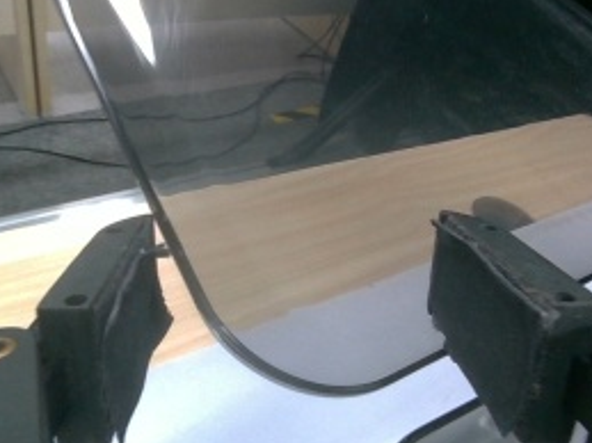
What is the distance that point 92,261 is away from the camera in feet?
0.267

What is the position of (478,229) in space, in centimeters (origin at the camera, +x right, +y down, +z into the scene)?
(3.5, 0.2, 9.9)

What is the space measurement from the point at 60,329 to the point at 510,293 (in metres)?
0.068

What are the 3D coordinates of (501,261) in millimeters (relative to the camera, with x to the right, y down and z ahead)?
(34, 7, 86)

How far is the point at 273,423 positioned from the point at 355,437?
0.031 meters

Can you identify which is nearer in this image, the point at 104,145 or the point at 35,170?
the point at 35,170

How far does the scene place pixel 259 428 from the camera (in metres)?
0.172

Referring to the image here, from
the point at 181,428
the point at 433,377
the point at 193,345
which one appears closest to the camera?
the point at 181,428

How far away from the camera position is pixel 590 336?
7.3cm

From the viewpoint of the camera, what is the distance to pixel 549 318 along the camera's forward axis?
0.073 m

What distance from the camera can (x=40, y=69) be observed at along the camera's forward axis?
1.193 m

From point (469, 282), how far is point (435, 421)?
0.124m

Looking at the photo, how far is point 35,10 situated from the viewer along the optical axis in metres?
1.087

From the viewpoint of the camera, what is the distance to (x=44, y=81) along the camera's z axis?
1.219m

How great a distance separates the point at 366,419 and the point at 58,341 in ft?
0.478

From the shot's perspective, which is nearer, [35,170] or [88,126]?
[35,170]

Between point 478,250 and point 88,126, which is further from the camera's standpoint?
point 88,126

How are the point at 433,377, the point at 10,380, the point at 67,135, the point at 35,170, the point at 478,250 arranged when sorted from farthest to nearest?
the point at 67,135
the point at 35,170
the point at 433,377
the point at 478,250
the point at 10,380

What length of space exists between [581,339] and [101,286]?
2.73 inches

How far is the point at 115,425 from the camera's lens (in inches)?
2.97

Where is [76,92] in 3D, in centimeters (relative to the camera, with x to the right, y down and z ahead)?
(-64.7, -38.1, 140.0)

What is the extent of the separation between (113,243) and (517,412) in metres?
0.072

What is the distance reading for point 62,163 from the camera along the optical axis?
1.191m
